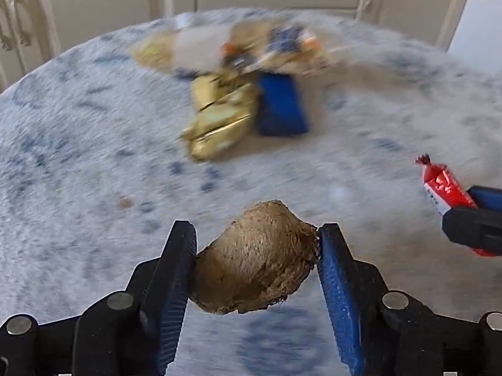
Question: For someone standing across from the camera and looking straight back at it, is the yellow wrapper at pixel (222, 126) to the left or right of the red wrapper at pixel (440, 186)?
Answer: Right.

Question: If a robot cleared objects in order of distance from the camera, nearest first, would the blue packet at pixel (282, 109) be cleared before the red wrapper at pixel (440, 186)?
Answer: No.

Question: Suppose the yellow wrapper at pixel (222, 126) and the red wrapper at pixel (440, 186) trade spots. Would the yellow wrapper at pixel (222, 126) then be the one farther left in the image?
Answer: No.

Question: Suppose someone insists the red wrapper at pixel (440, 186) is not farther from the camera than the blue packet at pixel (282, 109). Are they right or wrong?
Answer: Right.

